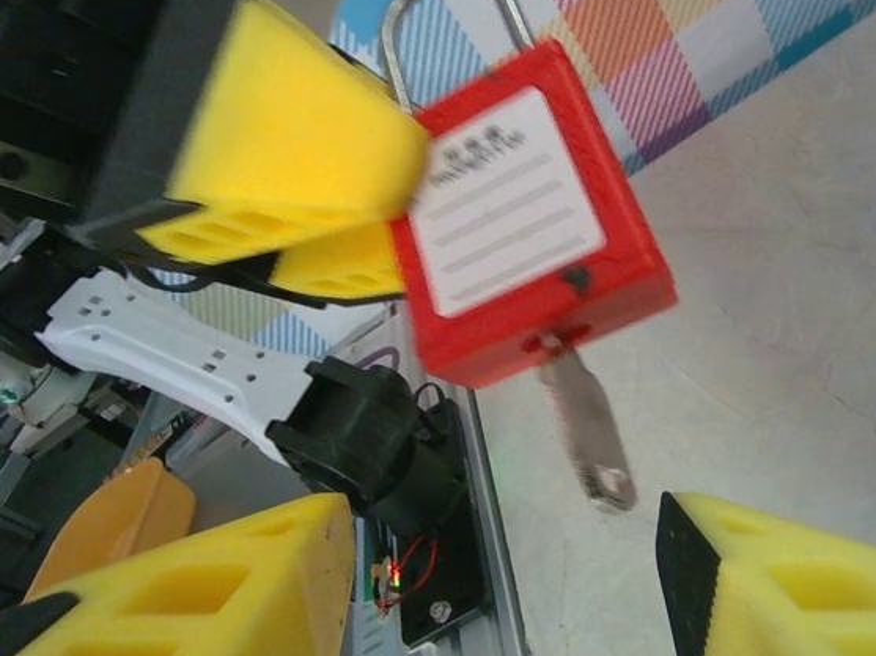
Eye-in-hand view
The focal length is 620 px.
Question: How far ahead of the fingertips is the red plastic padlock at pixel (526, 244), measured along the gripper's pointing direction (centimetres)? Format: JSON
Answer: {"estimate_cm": 1.7}

